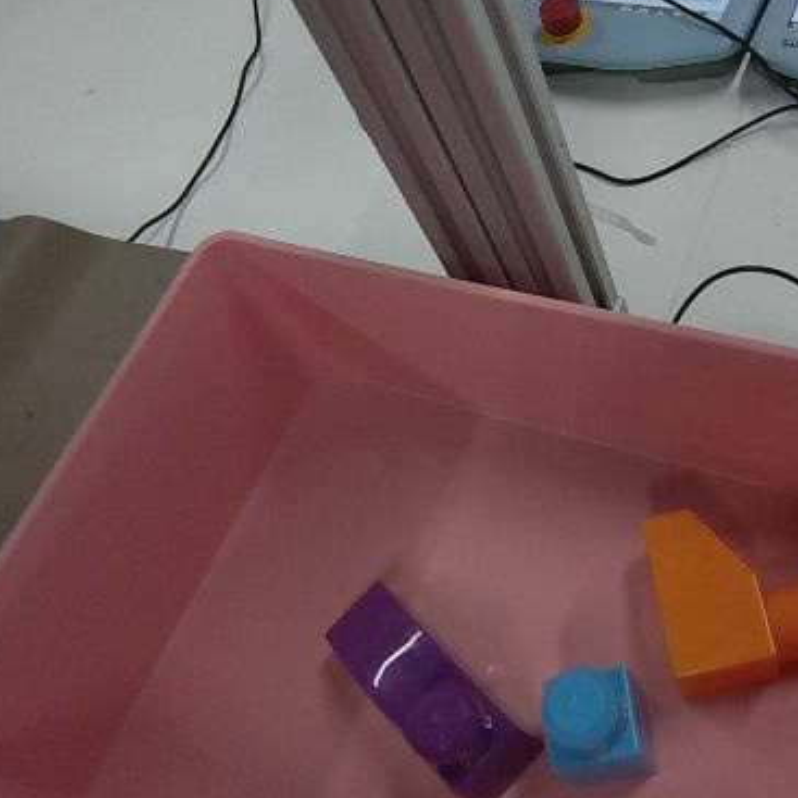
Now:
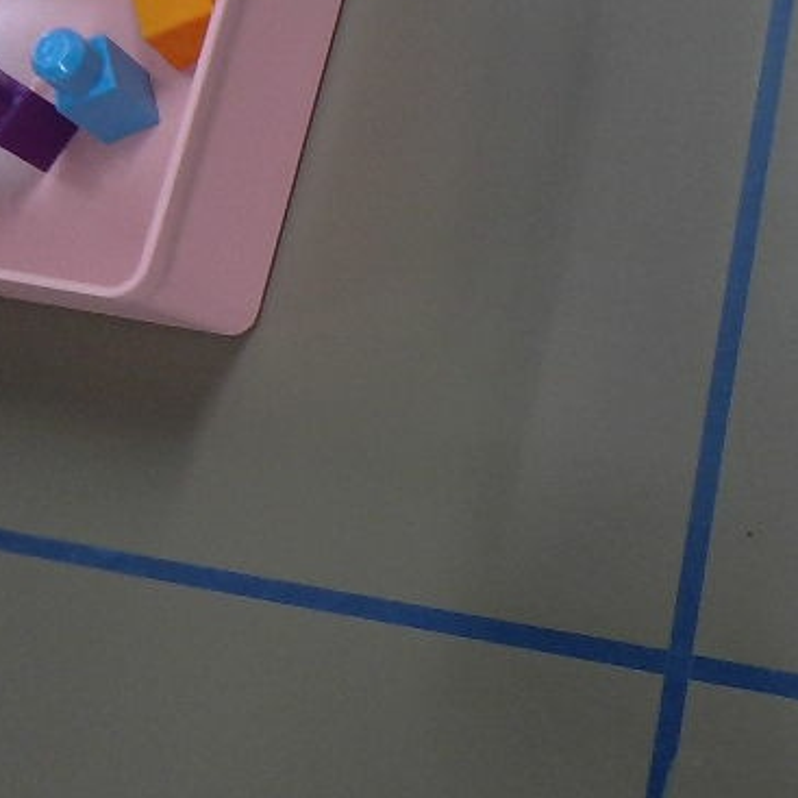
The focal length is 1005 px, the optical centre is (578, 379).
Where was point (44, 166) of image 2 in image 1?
out of view
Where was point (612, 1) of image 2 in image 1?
out of view
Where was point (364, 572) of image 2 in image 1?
out of view
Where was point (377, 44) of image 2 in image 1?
out of view
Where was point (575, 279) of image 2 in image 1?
out of view
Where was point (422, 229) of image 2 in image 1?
out of view
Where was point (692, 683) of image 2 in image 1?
out of view
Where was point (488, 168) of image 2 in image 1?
out of view
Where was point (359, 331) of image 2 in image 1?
out of view
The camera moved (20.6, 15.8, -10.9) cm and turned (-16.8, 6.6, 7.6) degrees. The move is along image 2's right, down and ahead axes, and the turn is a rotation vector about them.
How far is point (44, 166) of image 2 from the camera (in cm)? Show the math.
Same point in image 1: out of view, so can't triangulate
Depth by eye: about 50.6 cm
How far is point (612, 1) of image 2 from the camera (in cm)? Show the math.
Same point in image 1: out of view, so can't triangulate
Depth by eye: about 47.8 cm
